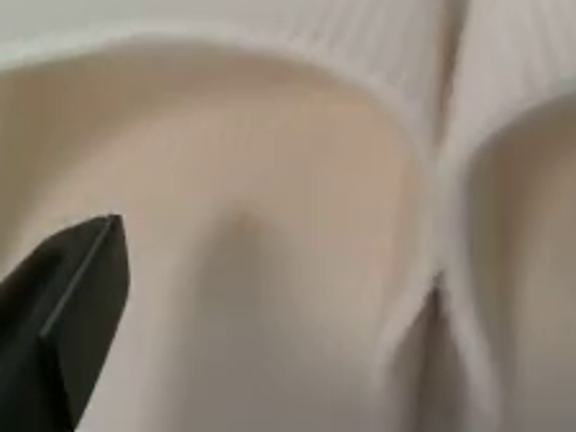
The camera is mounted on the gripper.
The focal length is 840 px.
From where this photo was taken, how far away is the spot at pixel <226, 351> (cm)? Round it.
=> 17
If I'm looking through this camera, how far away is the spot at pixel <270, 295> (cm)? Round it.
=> 17
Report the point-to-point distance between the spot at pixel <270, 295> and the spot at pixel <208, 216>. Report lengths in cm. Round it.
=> 2
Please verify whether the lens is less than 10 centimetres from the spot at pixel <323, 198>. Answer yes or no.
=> no
